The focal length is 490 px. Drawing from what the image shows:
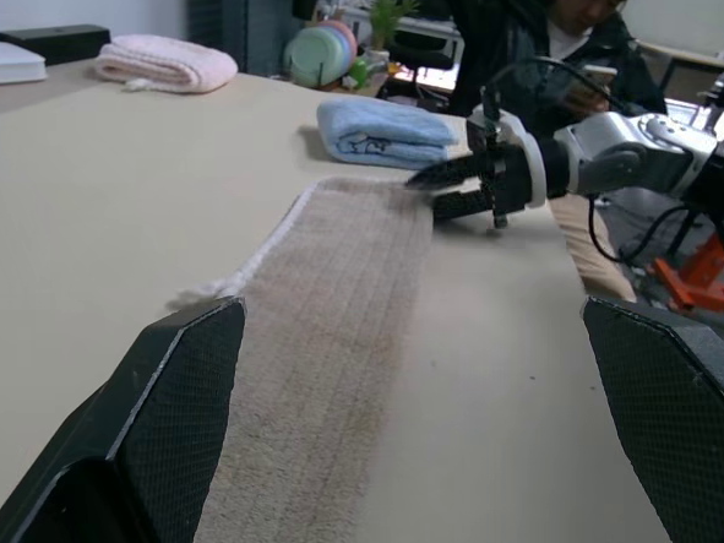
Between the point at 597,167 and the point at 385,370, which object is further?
the point at 597,167

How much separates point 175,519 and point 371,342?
0.214 meters

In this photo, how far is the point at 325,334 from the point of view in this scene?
0.912ft

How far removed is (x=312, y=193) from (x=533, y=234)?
0.694ft

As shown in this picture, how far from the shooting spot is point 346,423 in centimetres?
22.6

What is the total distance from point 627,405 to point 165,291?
10.42 inches

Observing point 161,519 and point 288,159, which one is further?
point 288,159

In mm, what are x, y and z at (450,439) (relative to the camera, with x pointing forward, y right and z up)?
(231, 42, -81)

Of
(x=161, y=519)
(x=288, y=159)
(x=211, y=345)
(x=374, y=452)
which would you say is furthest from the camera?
(x=288, y=159)

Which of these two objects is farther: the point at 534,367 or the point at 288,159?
the point at 288,159

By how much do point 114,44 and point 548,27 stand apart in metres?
0.914

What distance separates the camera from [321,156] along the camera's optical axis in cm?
54.1

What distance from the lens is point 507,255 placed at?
16.06 inches

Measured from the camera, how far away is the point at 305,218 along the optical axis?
399mm

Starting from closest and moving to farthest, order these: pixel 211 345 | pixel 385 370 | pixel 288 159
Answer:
pixel 211 345 → pixel 385 370 → pixel 288 159

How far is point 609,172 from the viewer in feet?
1.255

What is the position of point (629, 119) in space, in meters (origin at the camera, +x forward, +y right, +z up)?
(0.392, 0.221, 0.126)

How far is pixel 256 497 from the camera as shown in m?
0.187

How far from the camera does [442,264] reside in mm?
376

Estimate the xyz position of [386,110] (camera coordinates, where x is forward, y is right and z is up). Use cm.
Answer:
(57.6, 2.9, 19.3)

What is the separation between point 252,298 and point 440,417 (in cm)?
13.2

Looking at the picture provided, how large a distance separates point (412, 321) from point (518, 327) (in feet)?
0.249

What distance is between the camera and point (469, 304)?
13.15 inches
